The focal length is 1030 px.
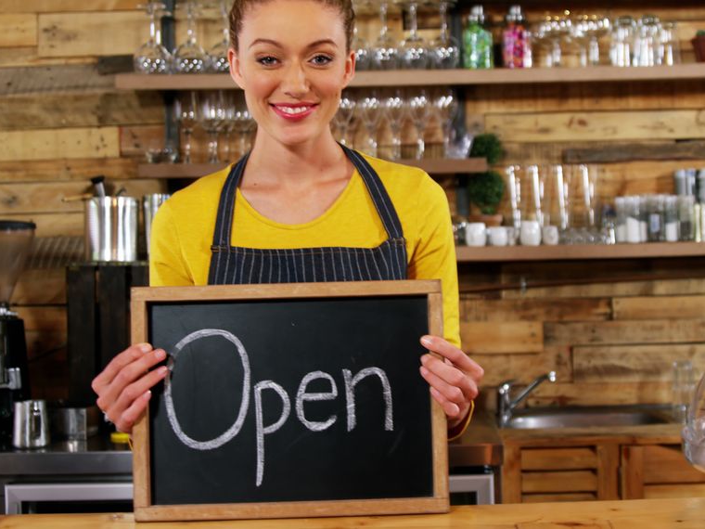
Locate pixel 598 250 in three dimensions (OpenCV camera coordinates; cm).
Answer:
(82, -5, 338)

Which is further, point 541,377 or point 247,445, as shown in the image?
point 541,377

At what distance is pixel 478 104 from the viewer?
12.0 ft

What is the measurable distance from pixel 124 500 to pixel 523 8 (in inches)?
84.6

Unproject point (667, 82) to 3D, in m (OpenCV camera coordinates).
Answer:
(1.13, -0.66, 3.64)

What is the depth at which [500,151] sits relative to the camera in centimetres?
360

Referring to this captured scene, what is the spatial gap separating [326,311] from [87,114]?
2.54 meters

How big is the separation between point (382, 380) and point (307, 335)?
0.39 feet

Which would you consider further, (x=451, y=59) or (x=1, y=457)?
(x=451, y=59)

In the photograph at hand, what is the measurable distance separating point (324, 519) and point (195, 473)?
180mm

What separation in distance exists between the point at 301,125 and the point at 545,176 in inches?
82.5

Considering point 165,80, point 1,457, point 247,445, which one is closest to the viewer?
point 247,445

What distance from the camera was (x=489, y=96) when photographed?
3657 millimetres

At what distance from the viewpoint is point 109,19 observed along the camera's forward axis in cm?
371

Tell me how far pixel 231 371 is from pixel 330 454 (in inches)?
6.9

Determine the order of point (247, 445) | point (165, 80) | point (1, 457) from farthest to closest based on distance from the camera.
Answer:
point (165, 80)
point (1, 457)
point (247, 445)

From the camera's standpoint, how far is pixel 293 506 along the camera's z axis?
4.41 feet

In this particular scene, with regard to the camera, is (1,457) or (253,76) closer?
(253,76)

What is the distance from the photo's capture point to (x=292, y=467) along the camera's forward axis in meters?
1.36

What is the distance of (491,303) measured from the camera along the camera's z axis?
365 centimetres

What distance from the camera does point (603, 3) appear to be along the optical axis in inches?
143

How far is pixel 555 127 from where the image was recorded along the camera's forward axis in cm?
365

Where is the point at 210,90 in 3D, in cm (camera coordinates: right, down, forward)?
(-49, -59, 354)
